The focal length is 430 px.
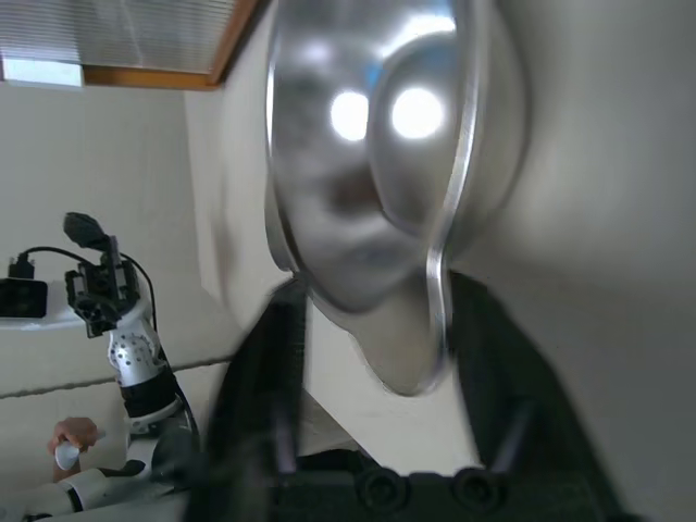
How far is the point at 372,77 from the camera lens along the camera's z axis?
16.4 centimetres

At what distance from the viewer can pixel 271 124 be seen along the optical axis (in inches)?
6.85

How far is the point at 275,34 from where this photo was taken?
16.2 centimetres

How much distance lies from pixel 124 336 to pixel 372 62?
18.10 inches

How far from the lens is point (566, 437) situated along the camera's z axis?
0.067 metres

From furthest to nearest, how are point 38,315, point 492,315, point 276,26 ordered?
point 38,315
point 276,26
point 492,315

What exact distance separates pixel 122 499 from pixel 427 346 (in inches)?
19.53

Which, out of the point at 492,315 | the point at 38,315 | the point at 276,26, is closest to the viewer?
the point at 492,315

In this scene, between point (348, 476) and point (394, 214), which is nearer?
point (348, 476)

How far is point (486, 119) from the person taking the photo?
0.278ft

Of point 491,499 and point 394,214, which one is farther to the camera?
point 394,214

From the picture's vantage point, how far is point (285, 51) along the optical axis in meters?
0.164

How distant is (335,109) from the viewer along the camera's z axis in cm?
17.3

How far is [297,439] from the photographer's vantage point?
0.080 metres

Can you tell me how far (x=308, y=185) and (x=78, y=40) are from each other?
1.132 ft

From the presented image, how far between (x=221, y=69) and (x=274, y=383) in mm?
452

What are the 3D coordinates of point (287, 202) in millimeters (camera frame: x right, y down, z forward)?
(-21, -23, 169)

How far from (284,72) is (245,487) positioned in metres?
0.151

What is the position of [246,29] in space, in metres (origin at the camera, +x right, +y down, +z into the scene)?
(-0.086, -0.205, 0.381)

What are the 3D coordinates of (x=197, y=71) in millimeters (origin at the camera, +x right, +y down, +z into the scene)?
(-154, -201, 457)

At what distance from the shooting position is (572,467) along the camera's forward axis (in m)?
0.063

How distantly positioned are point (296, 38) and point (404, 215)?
78 mm

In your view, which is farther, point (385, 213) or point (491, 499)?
point (385, 213)
